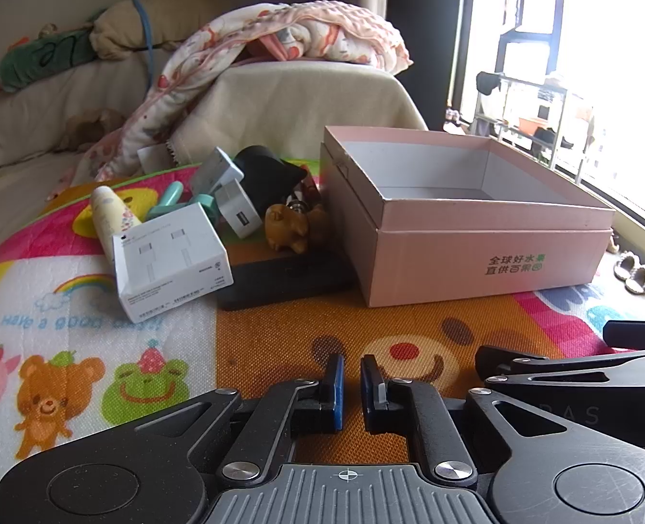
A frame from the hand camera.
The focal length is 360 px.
the spot at (x=343, y=522) range from camera (meters): 0.05
viewer distance to the spot at (x=306, y=321) (meters): 0.20
depth of the spot at (x=516, y=71) (meters): 2.40
the spot at (x=369, y=388) distance to camera (meters): 0.11
